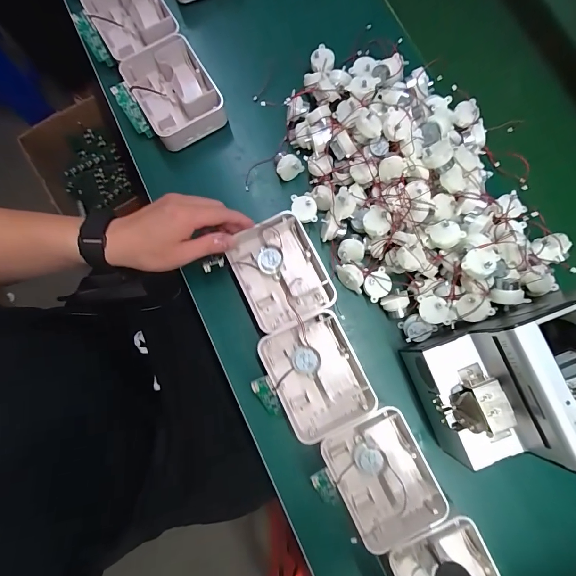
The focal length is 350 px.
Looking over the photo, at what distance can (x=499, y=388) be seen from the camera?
32.5 centimetres

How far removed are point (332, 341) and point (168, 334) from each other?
273mm

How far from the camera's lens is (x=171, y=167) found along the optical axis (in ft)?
1.616

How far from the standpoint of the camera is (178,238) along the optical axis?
362 millimetres

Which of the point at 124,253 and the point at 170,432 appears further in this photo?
the point at 170,432

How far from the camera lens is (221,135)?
0.493 metres

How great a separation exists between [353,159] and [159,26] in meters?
0.327

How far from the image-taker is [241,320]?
486mm

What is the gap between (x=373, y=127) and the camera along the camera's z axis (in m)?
0.415

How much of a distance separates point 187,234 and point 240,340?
177 mm

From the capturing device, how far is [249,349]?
0.487 meters

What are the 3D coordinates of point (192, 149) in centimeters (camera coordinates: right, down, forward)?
(-13.5, -19.5, 48.9)

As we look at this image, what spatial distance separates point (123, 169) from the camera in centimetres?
107.1

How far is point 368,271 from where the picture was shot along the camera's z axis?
1.388ft

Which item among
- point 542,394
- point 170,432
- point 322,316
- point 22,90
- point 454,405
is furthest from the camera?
point 22,90

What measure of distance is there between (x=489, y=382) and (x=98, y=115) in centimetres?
116.3

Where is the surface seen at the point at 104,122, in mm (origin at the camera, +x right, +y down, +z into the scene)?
(-534, -483, 1009)

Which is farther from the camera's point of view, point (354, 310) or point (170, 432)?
point (170, 432)

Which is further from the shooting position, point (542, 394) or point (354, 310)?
point (354, 310)

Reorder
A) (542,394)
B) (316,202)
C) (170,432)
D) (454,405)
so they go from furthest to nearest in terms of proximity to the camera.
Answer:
1. (170,432)
2. (316,202)
3. (454,405)
4. (542,394)

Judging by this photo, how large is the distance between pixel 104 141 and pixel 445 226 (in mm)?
1037

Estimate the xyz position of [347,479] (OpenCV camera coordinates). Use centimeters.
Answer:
(6.9, 22.1, 39.9)

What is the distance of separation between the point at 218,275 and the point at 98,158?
2.732 ft
